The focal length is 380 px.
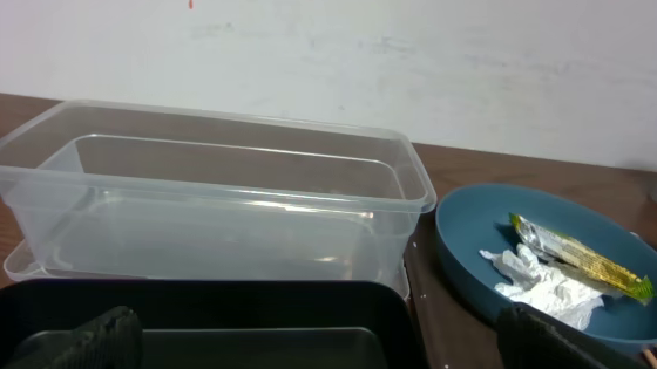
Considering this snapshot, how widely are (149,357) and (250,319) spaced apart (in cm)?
7.0

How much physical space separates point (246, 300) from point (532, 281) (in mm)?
236

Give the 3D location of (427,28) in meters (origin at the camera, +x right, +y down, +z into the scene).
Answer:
(0.137, -0.217, 0.535)

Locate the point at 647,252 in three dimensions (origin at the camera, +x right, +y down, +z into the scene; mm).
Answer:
(284, 61, 343)

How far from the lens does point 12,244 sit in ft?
1.039

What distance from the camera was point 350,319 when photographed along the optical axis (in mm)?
287

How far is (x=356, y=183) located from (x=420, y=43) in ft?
0.869

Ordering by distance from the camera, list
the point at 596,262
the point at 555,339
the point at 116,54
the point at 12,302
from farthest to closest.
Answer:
the point at 116,54 → the point at 596,262 → the point at 12,302 → the point at 555,339

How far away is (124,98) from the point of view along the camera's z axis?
23.28 inches

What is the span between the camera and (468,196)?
402 mm

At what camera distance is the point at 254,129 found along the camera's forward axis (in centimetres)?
37.2

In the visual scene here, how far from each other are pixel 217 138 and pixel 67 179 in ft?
0.504

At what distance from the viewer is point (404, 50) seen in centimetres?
55.0

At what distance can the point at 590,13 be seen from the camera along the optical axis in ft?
1.716

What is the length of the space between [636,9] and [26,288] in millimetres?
736

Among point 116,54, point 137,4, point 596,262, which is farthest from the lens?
point 116,54

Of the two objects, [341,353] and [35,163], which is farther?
[35,163]

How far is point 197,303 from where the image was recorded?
0.862 feet

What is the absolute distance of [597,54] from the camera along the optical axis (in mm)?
550

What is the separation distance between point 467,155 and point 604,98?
216 millimetres

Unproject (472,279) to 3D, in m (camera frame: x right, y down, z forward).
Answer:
(0.110, 0.073, 0.293)

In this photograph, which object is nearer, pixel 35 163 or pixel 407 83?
pixel 35 163
